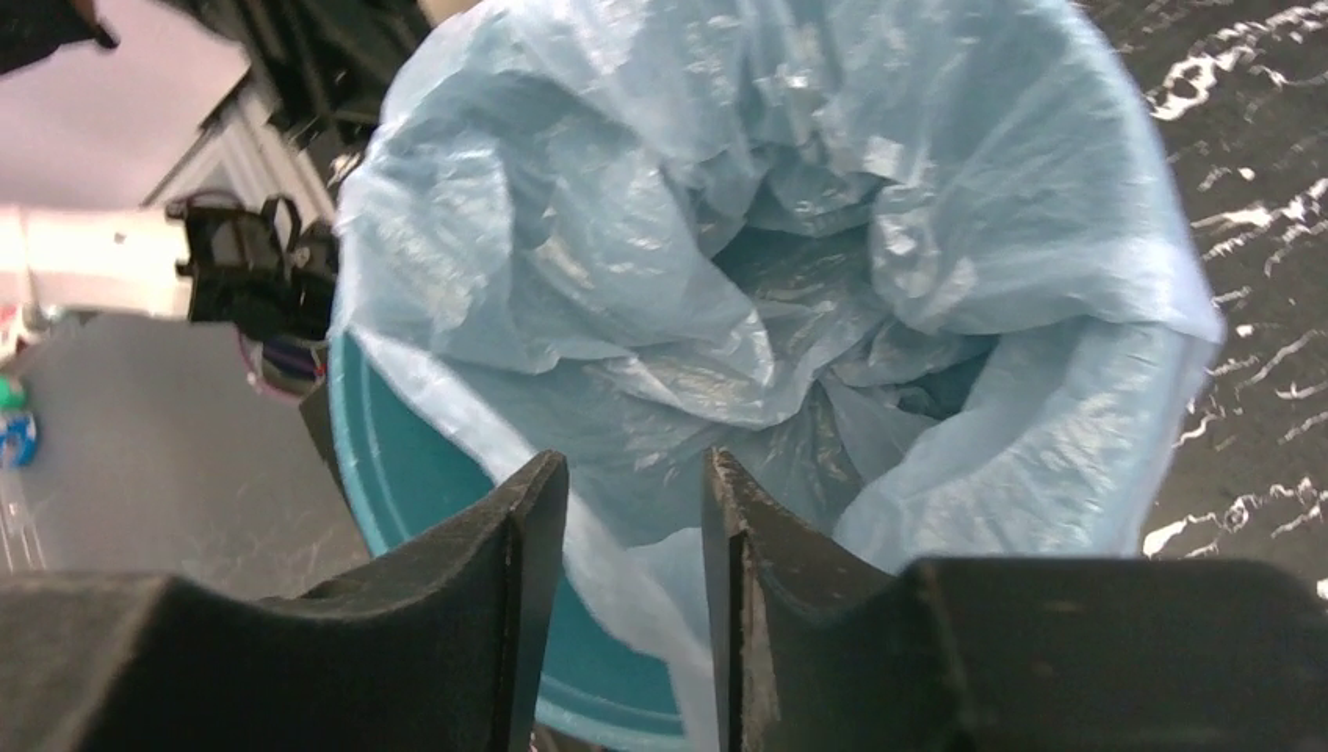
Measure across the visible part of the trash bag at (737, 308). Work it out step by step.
Physical size ≈ 18.5 cm
Opposite edges: (451, 440), (1147, 121)
Size in pixels = sqrt((1147 - 451)^2 + (440 - 121)^2) = 766 px
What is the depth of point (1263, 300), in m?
0.37
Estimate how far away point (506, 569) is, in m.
0.10
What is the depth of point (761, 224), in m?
0.32
